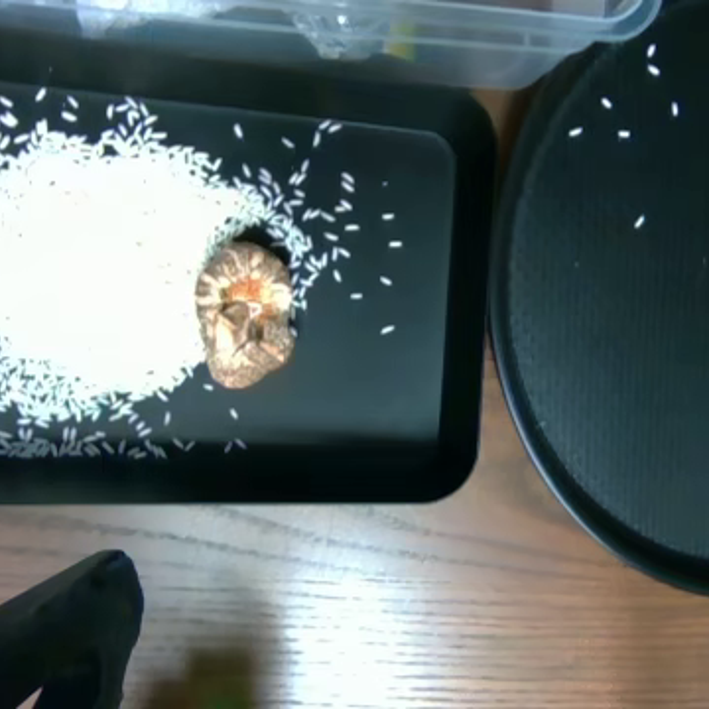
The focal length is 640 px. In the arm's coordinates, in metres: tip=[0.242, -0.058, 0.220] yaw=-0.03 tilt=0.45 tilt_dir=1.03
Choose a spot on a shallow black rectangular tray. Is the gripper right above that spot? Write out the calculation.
Shallow black rectangular tray: pixel (361, 422)
Going straight down, the gripper lands at: (334, 390)
Error right in the image: about 0.014 m
Error up in the image: about -0.017 m
Image right, in the arm's axes = (cos(yaw), sin(yaw)) = (cos(-0.03), sin(-0.03)) = (1.000, -0.030)
Image up, in the arm's axes = (-sin(yaw), cos(yaw)) = (0.030, 1.000)
Move = error right * image right + error up * image up = 0.014 * (1.000, -0.030) + (-0.017) * (0.030, 1.000) = (0.013, -0.017) m
Target = tip + move = (0.242, -0.058) + (0.013, -0.017) = (0.255, -0.075) m
Distance to move = sqrt(0.013^2 + (-0.017)^2) = 0.021 m
Lined up (within 0.02 m)? 0.021 >= 0.02, so no
